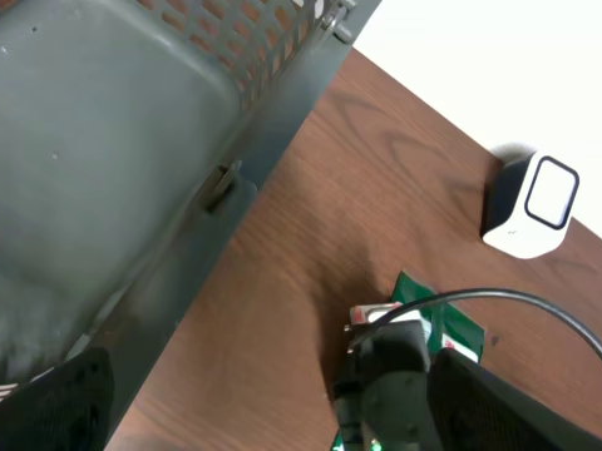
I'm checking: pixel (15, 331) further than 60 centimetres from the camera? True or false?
False
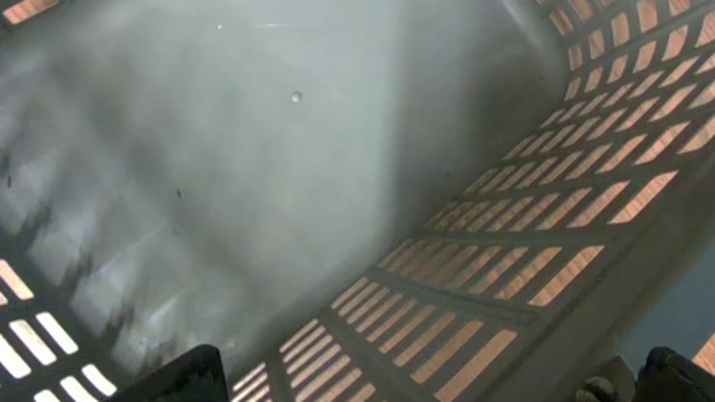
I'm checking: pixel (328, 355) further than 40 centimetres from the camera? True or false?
False
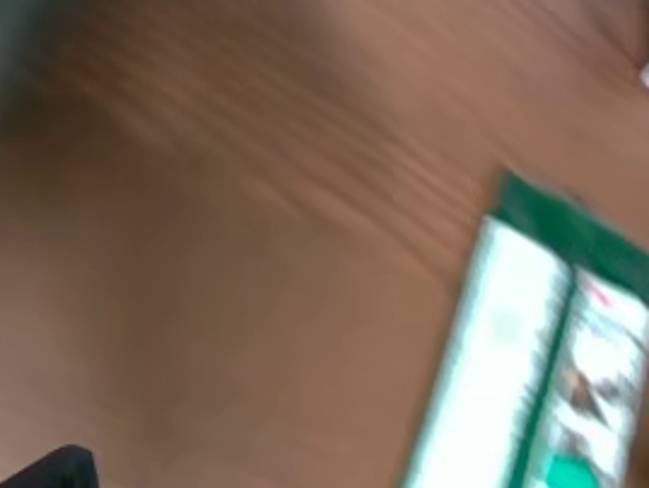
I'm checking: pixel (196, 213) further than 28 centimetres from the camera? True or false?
True
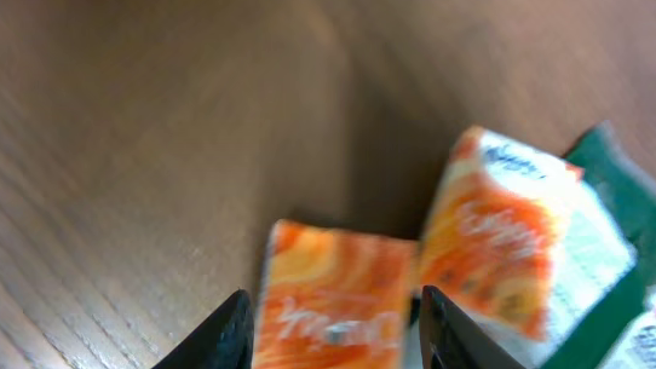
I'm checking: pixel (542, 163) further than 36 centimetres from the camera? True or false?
False
